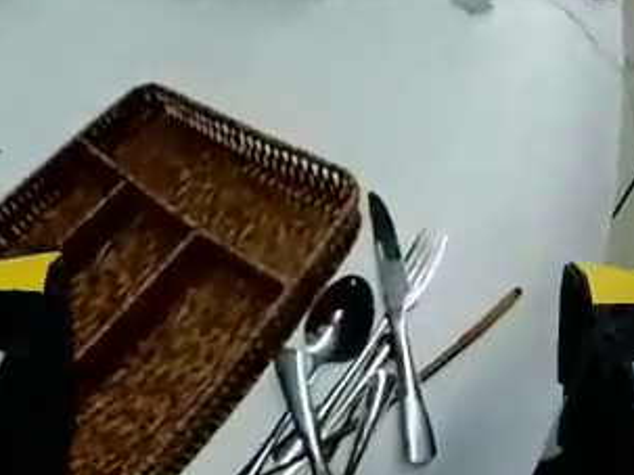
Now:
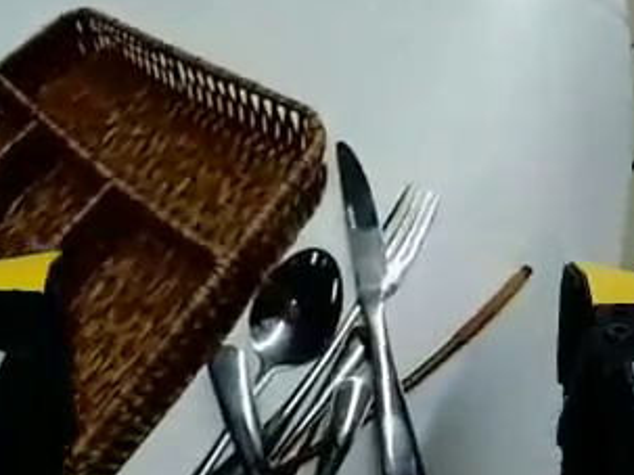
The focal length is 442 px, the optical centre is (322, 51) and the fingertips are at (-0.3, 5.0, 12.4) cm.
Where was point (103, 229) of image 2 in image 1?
[187, 265]
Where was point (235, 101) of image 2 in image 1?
[287, 163]
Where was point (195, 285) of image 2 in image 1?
[263, 304]
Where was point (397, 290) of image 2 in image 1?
[416, 307]
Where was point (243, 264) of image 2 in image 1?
[302, 289]
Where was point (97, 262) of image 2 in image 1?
[182, 291]
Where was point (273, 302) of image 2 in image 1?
[323, 315]
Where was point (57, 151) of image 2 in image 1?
[142, 205]
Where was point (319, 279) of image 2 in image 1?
[358, 298]
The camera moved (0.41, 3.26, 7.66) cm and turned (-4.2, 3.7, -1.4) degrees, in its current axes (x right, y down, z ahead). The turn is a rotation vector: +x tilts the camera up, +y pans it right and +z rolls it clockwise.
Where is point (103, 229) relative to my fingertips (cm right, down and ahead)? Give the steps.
Match in image 1: (187, 265)
Lens distortion: too large to triangulate
Depth ≈ 21.4 cm
Right of the camera ≈ -12.4 cm
Down from the camera ≈ 10.0 cm
From the fingertips = (right, down, depth) − fingertips = (-12.4, 10.0, 21.4) − (-0.3, 5.0, 12.4) = (-12.1, 5.0, 9.0) cm
Would the fingertips close on that exact spot? no
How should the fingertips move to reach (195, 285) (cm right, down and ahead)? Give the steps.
Match in image 1: (263, 304)
Lens distortion: too large to triangulate
Depth ≈ 21.1 cm
Right of the camera ≈ -6.9 cm
Down from the camera ≈ 12.8 cm
From the fingertips = (right, down, depth) − fingertips = (-6.9, 12.8, 21.1) − (-0.3, 5.0, 12.4) = (-6.6, 7.8, 8.7) cm
Would the fingertips close on that exact spot? no
